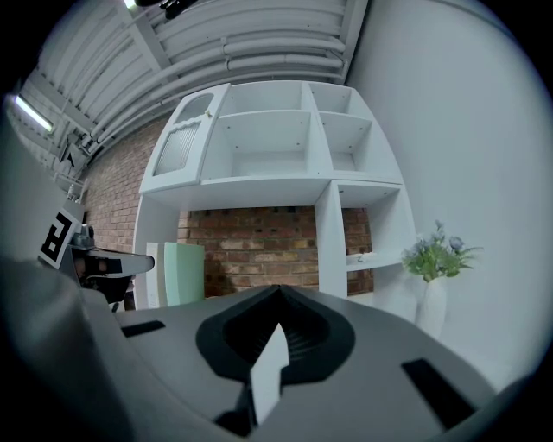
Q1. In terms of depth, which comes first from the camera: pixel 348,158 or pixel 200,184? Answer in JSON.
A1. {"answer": "pixel 200,184"}

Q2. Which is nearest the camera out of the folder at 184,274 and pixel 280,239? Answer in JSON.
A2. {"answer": "folder at 184,274"}

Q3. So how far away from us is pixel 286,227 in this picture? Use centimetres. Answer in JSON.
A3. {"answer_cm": 63.9}

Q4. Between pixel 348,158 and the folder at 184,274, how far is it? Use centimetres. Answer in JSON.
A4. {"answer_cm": 91.3}

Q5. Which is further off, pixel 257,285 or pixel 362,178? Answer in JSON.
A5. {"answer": "pixel 257,285"}

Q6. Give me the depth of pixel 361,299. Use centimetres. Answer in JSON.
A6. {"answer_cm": 48.3}

